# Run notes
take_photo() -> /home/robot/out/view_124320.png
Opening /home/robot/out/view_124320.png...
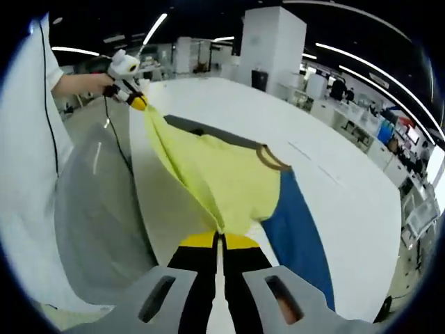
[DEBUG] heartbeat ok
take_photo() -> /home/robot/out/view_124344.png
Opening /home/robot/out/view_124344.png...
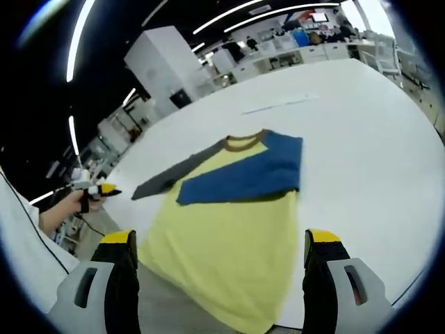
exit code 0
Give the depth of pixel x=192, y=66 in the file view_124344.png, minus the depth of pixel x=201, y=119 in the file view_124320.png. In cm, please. 201.5
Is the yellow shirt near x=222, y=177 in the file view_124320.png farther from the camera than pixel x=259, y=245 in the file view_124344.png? Yep.
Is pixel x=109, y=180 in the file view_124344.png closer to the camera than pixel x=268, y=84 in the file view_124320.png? Yep.
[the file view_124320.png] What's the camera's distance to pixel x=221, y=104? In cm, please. 83.3
